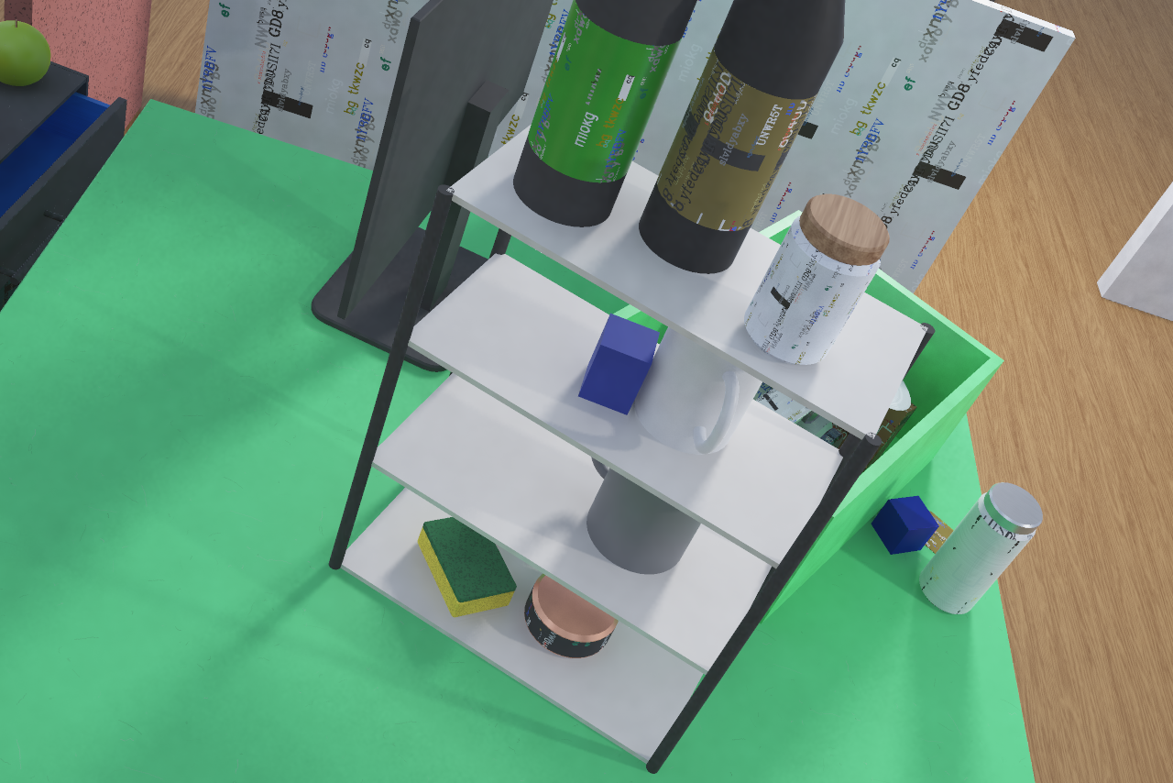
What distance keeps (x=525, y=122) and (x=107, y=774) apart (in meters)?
1.16

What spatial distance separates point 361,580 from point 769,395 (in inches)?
18.61

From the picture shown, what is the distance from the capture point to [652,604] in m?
1.08

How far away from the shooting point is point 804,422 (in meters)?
1.42

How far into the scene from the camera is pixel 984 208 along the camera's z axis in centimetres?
342.9

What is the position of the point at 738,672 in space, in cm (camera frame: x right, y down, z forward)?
(14.6, 27.1, 124.8)

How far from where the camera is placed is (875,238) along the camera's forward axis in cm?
83.3

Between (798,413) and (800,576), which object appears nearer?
(800,576)

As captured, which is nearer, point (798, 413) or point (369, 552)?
point (369, 552)

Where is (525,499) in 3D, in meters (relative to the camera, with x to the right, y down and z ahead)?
(-0.053, 0.093, 1.117)

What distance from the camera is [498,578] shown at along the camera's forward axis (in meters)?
1.19

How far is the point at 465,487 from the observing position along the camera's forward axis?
43.50 inches

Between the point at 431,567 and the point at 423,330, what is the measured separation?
28.8cm

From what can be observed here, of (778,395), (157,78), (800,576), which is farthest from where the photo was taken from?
(157,78)

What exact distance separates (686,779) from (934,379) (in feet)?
2.00

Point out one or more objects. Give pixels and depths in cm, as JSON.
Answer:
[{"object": "can", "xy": [565, 621], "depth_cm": 117.5}, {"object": "sponge", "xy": [465, 567], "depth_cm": 118.9}]

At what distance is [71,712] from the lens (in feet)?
3.32

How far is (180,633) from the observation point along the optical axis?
42.93 inches
